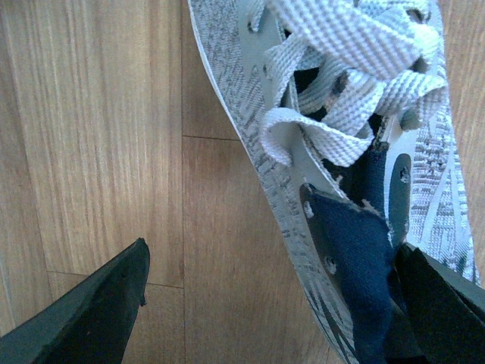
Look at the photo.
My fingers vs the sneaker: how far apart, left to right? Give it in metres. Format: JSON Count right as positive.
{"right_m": 0.012}

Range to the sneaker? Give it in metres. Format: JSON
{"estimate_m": 0.070}

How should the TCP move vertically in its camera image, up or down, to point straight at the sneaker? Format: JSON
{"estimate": "up"}

